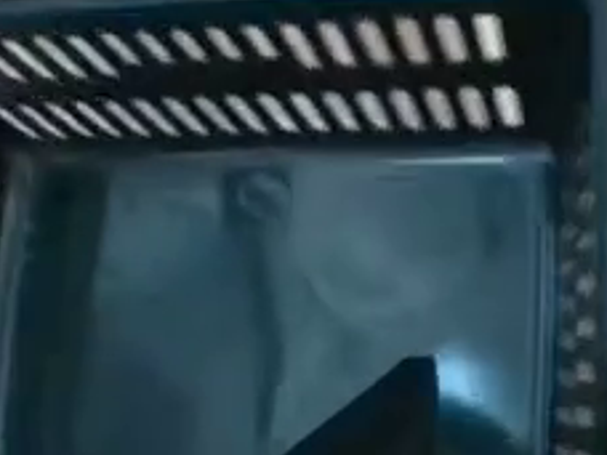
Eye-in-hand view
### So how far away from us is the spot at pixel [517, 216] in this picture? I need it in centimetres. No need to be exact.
approx. 18 centimetres

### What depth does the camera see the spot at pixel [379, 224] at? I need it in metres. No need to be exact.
approx. 0.19 metres

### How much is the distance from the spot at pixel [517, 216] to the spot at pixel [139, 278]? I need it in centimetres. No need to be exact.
approx. 9 centimetres

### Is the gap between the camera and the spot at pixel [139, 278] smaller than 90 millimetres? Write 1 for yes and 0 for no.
0

